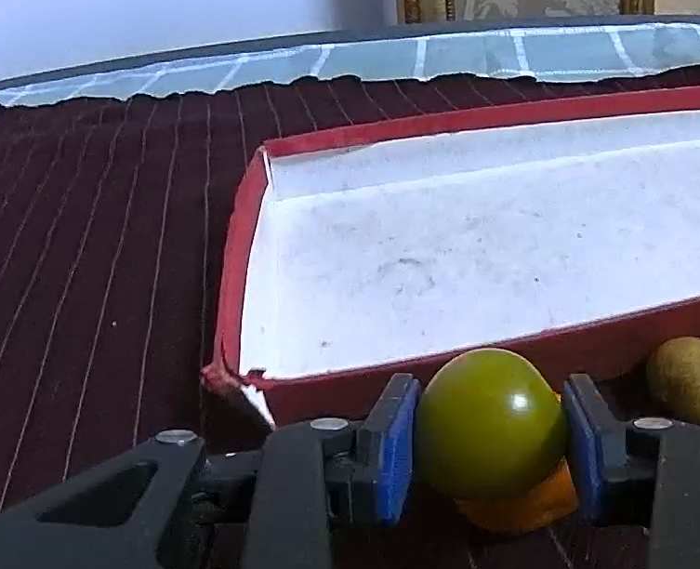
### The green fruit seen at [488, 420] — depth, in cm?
approximately 12.9cm

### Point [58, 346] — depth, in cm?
approximately 28.6cm

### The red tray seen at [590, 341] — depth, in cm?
approximately 20.2cm

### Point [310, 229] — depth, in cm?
approximately 33.8cm

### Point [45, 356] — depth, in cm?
approximately 28.0cm

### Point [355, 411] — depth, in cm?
approximately 20.4cm

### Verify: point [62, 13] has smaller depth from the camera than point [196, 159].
nope

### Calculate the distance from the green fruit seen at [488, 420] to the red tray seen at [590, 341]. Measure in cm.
approximately 8.7cm

